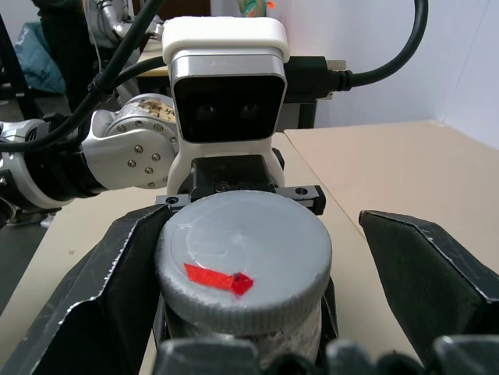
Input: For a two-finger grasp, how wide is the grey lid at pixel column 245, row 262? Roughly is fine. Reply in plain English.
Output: To grasp the grey lid at pixel column 245, row 262, the gripper must open about 41 millimeters.
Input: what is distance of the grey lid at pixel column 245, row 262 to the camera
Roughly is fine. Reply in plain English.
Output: The picture puts the grey lid at pixel column 245, row 262 at a depth of 72 millimeters.
